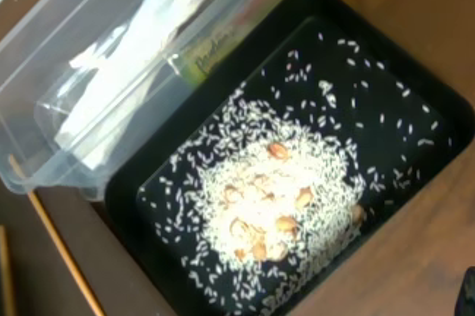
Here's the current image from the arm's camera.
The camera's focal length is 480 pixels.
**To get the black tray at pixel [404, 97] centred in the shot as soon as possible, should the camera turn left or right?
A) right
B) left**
A

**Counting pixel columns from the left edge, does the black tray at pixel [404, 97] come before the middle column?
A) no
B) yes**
A

